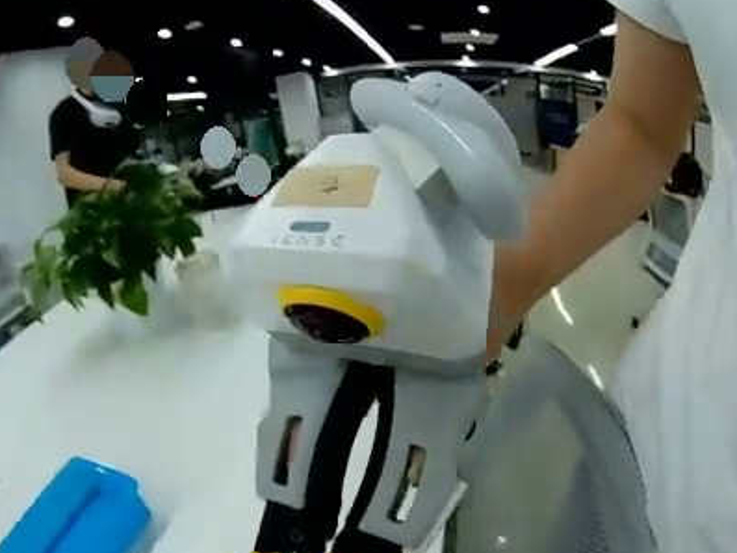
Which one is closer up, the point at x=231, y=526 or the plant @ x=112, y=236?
The point at x=231, y=526
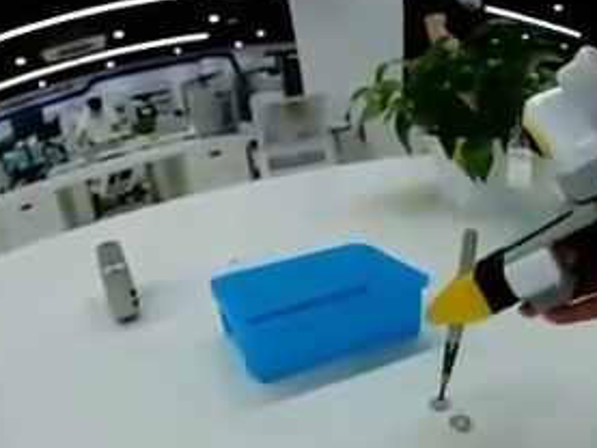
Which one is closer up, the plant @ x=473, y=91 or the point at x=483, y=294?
The point at x=483, y=294
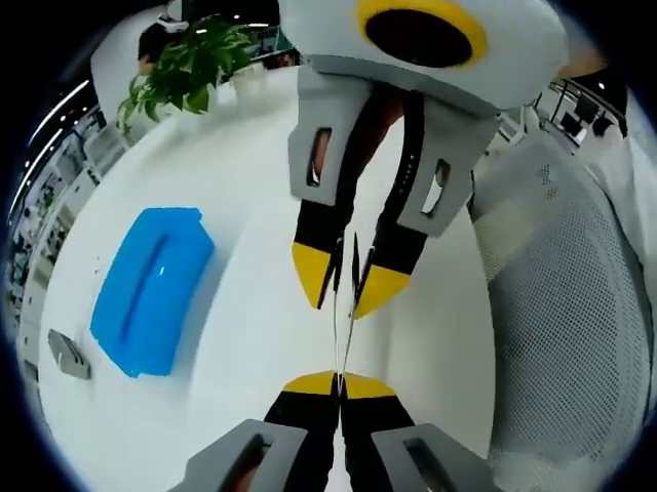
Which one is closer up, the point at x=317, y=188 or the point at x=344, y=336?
The point at x=317, y=188
